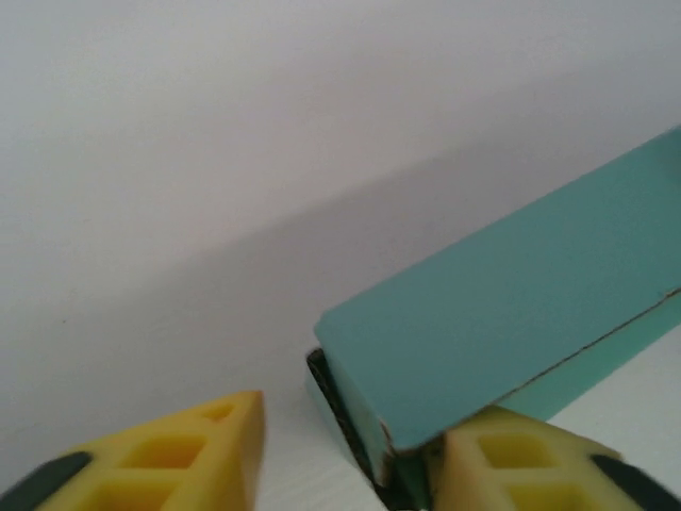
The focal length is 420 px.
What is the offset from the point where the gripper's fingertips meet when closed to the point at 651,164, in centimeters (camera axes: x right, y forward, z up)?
(8.6, 2.2, 6.0)

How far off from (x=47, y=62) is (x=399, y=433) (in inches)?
10.97

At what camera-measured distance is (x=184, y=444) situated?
0.072 meters

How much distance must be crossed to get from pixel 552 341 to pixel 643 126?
24.3 cm

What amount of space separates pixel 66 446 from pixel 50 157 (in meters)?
0.144

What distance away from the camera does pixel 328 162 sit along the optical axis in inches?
9.03

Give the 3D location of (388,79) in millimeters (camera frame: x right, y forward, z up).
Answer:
(32, 252, 107)

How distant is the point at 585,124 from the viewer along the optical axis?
253 mm

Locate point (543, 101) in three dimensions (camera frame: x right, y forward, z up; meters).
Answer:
(0.128, 0.256, 0.095)

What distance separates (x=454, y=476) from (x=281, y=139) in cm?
20.0

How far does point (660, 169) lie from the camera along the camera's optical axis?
4.48 inches

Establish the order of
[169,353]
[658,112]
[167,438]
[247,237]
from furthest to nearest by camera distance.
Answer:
[658,112] → [247,237] → [169,353] → [167,438]

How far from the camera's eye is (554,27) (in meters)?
0.278

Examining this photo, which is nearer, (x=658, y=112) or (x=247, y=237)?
(x=247, y=237)

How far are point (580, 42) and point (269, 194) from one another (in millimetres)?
233

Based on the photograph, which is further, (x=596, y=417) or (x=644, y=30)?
(x=644, y=30)

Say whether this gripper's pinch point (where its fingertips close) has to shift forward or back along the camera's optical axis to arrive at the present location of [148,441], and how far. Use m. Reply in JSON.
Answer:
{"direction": "back", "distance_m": 0.022}

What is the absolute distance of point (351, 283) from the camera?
20.8cm

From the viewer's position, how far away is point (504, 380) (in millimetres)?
82

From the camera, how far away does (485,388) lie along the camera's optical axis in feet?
0.266

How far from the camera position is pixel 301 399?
188mm

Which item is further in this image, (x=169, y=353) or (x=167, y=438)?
(x=169, y=353)

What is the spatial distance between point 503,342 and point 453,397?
17 mm

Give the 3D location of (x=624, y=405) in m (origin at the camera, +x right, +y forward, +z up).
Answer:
(0.138, 0.198, -0.072)

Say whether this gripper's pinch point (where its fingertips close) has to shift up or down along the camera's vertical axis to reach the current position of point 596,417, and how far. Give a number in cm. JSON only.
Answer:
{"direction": "down", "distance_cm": 4.2}

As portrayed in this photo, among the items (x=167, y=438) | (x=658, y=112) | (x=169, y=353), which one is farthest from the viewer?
(x=658, y=112)

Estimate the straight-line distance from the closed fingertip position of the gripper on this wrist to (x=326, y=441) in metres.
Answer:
0.102
